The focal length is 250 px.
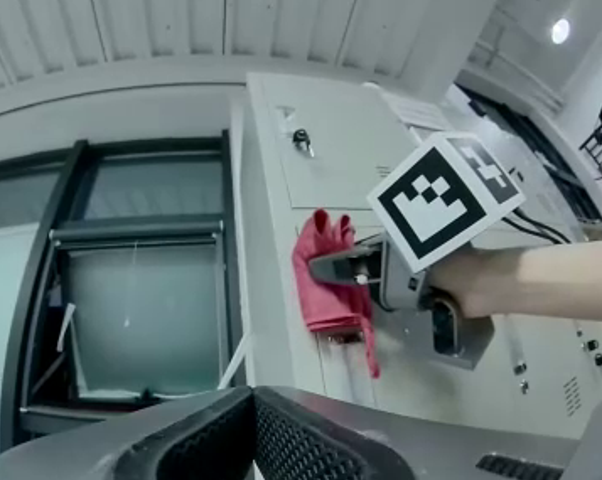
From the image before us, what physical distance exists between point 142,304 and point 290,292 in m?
1.032

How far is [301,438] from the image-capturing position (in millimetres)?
73

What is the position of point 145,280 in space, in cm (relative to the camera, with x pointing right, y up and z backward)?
(-71.8, -18.4, -103.5)

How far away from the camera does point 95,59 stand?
42.05 inches

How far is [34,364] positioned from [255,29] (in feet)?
6.686

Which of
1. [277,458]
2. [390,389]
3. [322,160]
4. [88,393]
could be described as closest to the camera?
[277,458]

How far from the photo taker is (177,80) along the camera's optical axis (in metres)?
1.198

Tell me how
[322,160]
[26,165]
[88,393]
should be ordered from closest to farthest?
[322,160] < [88,393] < [26,165]

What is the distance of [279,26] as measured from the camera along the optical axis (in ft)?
4.208

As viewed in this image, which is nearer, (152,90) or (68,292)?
(68,292)

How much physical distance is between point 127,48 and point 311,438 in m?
1.886

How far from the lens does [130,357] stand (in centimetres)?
92.3

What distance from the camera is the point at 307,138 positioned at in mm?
418

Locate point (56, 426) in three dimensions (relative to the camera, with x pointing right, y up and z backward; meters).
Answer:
(-0.842, -0.674, -0.504)

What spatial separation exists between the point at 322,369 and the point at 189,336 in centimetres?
97.7

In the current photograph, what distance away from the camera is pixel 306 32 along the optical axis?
134.8 cm

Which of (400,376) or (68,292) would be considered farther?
(68,292)

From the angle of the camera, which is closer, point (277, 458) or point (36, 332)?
point (277, 458)

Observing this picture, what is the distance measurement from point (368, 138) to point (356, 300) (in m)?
0.372

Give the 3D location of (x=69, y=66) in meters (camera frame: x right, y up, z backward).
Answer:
(-1.346, 1.141, -1.020)

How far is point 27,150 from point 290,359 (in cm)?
210.4

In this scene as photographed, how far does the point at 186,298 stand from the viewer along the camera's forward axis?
1.067 m

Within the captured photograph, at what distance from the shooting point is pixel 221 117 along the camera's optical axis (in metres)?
1.413
